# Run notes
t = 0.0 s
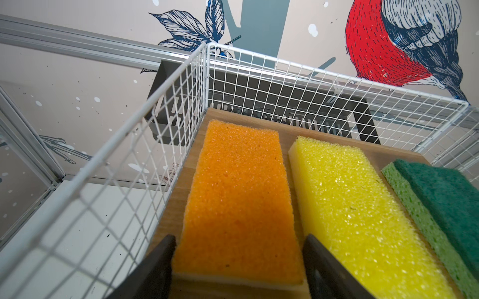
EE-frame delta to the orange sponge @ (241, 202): right 0.1 in, up 0.6 in, forward 0.5 in
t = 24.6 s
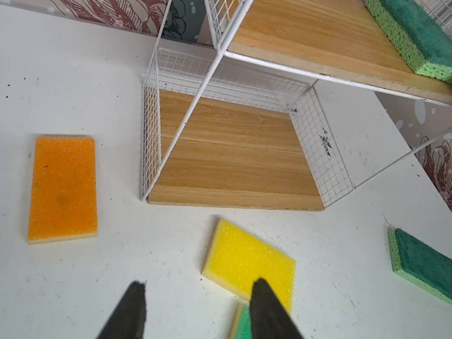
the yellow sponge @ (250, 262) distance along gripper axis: 7.3 in
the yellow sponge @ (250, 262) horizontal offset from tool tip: right 2.7 in
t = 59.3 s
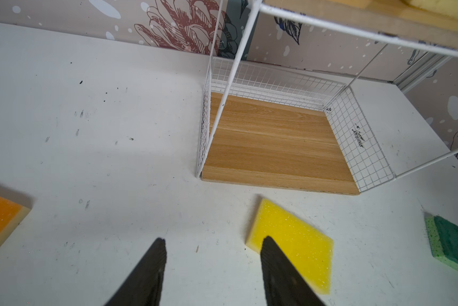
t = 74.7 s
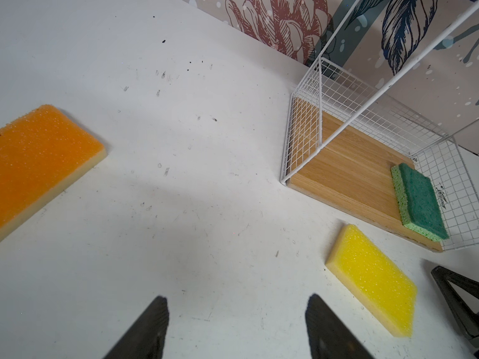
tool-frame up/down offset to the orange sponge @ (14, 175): up 0.6 in
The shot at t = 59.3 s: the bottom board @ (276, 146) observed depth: 13.6 in
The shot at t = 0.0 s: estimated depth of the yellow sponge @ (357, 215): 4.5 in
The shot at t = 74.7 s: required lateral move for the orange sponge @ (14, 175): left
